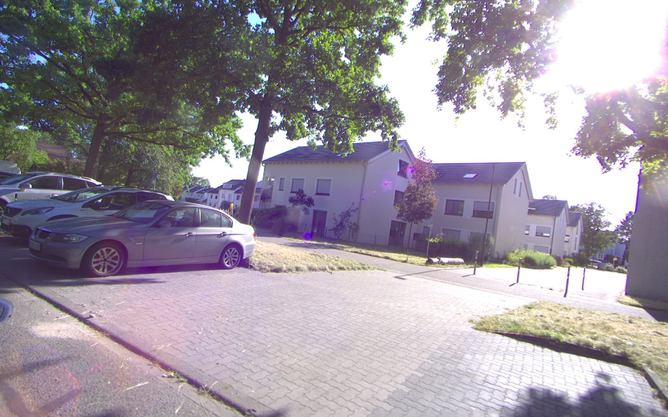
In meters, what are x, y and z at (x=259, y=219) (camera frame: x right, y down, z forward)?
(-7.20, 0.15, 32.52)

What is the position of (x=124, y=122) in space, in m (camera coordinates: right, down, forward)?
(-13.10, -5.71, 21.29)

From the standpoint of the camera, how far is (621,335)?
5.79m

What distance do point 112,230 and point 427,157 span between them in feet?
82.9

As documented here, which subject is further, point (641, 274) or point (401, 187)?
point (401, 187)

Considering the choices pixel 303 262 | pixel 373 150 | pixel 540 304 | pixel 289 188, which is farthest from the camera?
pixel 289 188

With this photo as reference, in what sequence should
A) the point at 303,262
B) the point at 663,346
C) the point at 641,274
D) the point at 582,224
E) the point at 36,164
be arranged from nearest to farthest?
the point at 663,346, the point at 303,262, the point at 641,274, the point at 36,164, the point at 582,224

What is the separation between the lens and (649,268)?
15249mm

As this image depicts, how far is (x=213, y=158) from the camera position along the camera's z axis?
22631 millimetres

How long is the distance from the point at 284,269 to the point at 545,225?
5370 cm

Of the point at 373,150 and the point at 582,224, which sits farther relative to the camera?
the point at 582,224

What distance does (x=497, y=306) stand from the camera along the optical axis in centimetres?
825

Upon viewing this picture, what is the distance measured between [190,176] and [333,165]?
29.2 m

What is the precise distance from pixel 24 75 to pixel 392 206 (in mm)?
26231

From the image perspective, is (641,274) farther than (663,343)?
Yes

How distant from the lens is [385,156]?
30958 mm

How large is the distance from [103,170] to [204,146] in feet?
94.0

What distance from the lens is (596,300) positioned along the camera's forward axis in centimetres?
1167

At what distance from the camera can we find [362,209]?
29.2 meters

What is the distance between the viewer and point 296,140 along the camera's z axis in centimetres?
1658

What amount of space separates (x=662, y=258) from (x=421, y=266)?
34.7 feet

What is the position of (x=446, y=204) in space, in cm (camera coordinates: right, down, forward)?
(1119, -134, 3454)

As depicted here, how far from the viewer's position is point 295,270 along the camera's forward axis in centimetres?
917
